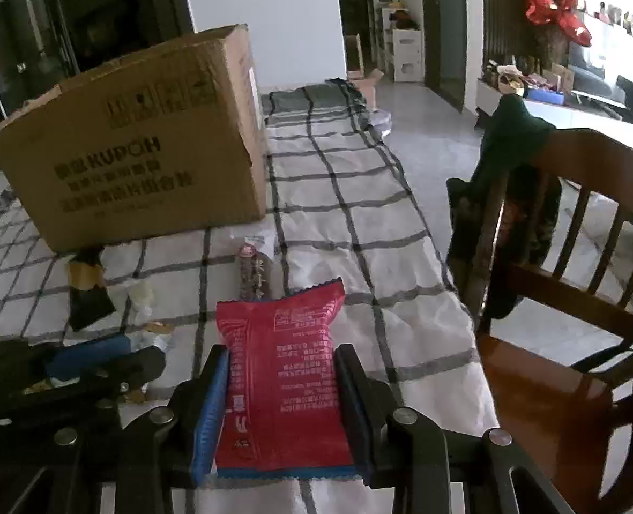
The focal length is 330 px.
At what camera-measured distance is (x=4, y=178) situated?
1.712 ft

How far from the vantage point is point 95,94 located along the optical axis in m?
0.17

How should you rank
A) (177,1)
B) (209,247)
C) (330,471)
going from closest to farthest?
(330,471) < (209,247) < (177,1)

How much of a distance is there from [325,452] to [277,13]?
1393mm

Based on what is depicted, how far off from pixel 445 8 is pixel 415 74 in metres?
0.86

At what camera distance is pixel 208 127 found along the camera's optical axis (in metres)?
0.20

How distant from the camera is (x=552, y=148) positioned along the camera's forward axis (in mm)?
267

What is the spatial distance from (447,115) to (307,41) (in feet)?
5.32

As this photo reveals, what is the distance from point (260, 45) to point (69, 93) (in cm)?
121.7

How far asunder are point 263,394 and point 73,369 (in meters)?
0.11

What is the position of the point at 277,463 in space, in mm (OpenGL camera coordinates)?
(-12, -70, -96)

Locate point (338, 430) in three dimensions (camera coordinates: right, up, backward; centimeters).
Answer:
(0.8, -5.6, -9.8)

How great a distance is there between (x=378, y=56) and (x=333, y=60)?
249.5 cm

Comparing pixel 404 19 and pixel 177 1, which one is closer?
pixel 177 1

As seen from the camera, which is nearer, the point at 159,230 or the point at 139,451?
the point at 139,451

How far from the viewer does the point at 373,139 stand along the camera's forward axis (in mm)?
354

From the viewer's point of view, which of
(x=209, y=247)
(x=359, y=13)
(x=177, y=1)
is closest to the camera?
(x=209, y=247)

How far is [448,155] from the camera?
181.6 centimetres

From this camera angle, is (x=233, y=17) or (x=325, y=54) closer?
(x=233, y=17)

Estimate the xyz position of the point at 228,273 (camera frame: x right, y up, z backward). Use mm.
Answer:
(-62, -11, -227)

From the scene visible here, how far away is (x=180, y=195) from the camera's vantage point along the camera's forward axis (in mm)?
236

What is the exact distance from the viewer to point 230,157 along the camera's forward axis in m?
0.22

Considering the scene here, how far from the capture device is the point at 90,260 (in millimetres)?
232
